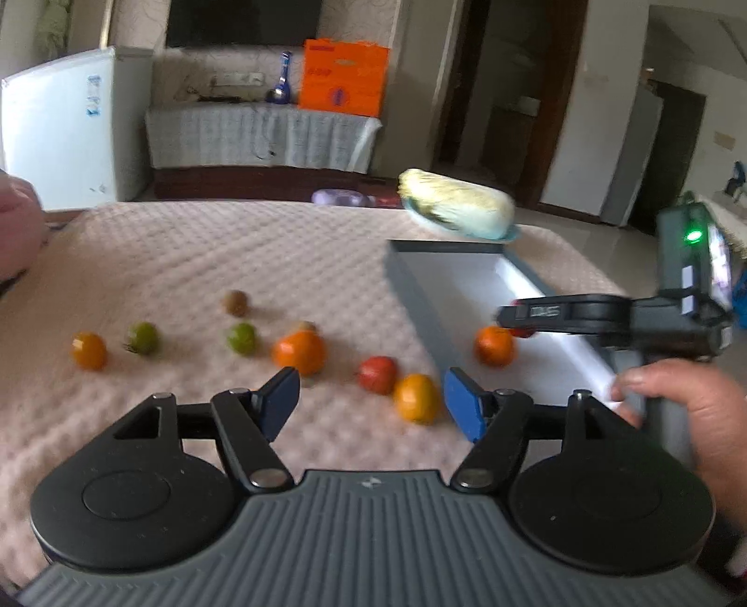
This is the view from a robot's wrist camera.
Sweeping your eyes left to right across the picture, which one do you see second, the apple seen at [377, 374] or the small orange fruit seen at [494, 342]?
=> the small orange fruit
With left and right reversed by mistake, which of the apple or the small orange fruit seen at [494, 342] would be picked as 'the one on the left'?
=> the small orange fruit
